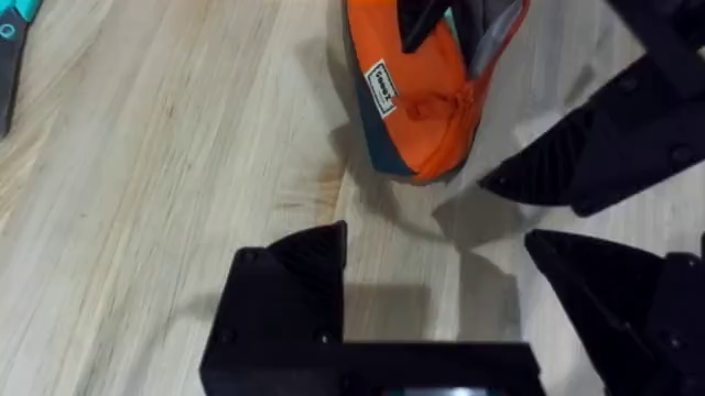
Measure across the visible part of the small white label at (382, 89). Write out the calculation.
True span: about 3.6 cm
Edges: (373, 66), (391, 111)
Apparent span = sqrt((391 - 373)^2 + (111 - 66)^2) = 48 px
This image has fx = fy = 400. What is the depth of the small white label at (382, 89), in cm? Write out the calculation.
Depth = focal length * true span / apparent span = 400 * 3.6 / 48 = 30.0 cm
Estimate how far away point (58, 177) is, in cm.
30.3
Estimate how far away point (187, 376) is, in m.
0.274
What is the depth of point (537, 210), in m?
0.318
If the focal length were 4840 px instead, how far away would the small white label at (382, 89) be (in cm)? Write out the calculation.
Depth = focal length * true span / apparent span = 4840 * 3.6 / 48 = 363.0 cm
